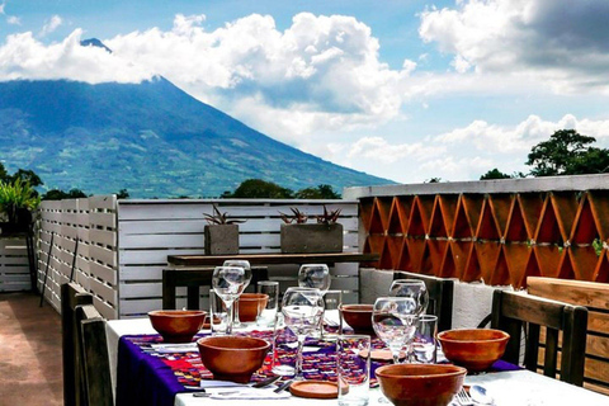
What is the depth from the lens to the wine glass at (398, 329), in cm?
178.4
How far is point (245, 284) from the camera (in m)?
2.514
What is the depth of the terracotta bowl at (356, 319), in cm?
250.0
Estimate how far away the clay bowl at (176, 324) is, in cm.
234.0
